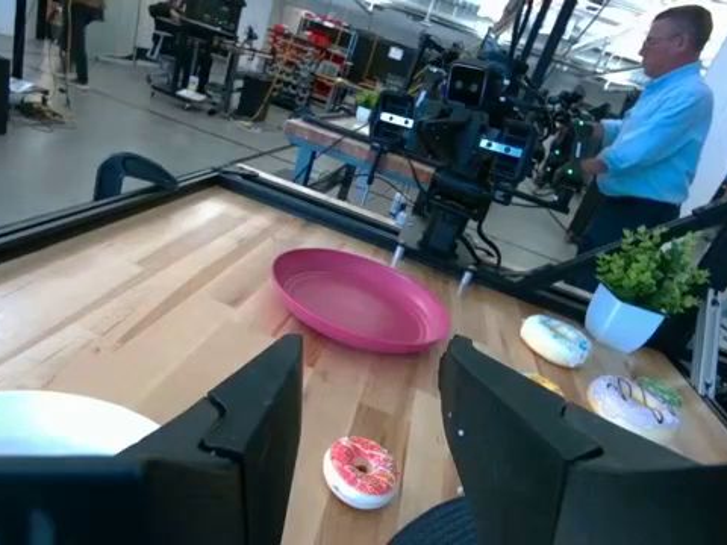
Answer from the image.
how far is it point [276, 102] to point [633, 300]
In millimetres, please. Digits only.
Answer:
5087
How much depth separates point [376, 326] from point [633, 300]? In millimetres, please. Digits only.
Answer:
143
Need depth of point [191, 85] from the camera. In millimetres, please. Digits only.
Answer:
5224
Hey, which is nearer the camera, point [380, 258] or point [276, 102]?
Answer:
point [380, 258]
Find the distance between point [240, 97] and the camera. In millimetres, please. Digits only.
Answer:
5261
